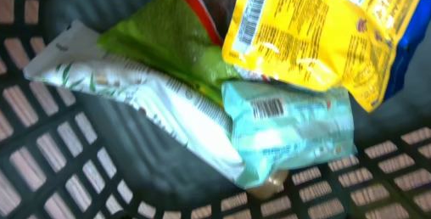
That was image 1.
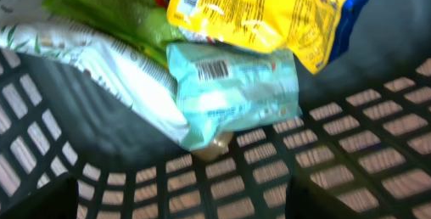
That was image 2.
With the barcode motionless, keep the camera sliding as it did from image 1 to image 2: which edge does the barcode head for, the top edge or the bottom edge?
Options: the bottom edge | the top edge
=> the top edge
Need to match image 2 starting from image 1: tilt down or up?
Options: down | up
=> down
